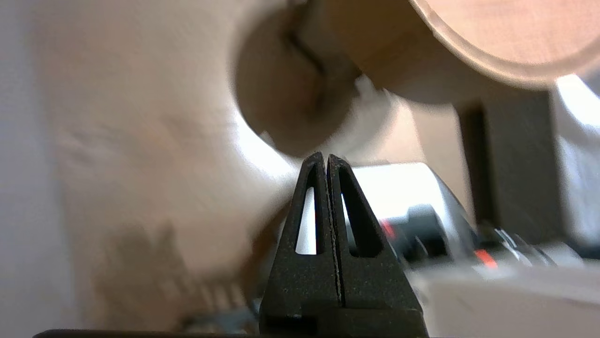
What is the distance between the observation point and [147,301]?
0.77m

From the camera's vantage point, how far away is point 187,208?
798 mm

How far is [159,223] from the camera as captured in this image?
31.31 inches

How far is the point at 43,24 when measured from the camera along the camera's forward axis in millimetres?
754

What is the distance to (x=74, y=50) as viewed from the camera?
0.76 meters

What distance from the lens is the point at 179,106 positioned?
31.92 inches

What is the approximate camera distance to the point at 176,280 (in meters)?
0.78

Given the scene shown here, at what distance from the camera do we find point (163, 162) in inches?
31.64
